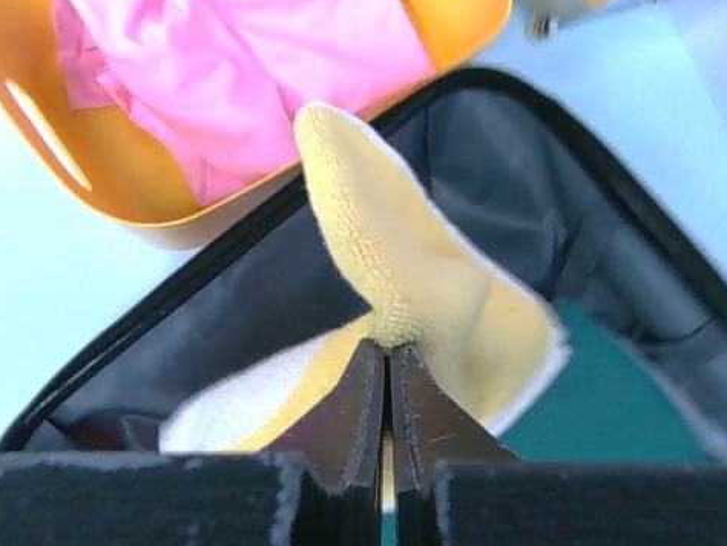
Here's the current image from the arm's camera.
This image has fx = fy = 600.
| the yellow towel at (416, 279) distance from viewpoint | 14.8 cm |
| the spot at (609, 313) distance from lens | 44.0 cm |
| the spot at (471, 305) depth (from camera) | 15.8 cm |
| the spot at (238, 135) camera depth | 40.9 cm |
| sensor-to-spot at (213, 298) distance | 34.1 cm |
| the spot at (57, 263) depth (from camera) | 42.6 cm |
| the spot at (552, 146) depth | 39.5 cm |
